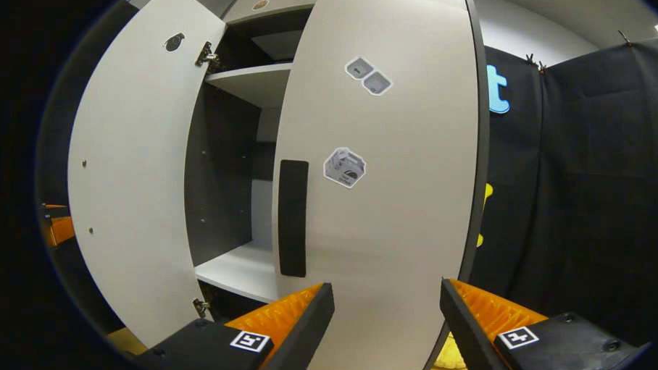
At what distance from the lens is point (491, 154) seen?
78.3 centimetres

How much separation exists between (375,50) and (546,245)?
1077 millimetres

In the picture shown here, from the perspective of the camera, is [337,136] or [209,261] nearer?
[337,136]

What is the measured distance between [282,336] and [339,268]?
7.45 inches

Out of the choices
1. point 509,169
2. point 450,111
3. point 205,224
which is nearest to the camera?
point 450,111

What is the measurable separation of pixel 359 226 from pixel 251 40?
553 millimetres

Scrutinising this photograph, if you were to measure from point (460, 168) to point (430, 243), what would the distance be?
0.111 meters

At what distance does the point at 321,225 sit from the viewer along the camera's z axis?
0.264m

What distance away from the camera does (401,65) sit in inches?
9.51

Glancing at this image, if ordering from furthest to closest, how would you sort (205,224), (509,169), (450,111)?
1. (509,169)
2. (205,224)
3. (450,111)

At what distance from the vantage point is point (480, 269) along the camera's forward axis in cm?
81.5

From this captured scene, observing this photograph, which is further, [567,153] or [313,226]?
[567,153]

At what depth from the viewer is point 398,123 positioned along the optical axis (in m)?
0.246

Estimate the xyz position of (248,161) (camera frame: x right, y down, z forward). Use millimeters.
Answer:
(-229, -71, 629)

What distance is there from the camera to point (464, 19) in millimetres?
225

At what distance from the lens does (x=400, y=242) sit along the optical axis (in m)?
0.257

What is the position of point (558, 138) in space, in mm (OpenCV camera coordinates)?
(981, -236, 623)

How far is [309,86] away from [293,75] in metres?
0.030

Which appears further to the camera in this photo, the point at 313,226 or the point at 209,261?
the point at 209,261

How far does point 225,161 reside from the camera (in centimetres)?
52.6

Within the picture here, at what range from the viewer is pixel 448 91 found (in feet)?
0.778

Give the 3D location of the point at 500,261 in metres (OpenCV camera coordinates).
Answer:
(0.761, 0.414, 0.799)

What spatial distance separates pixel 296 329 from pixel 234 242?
56.6 cm
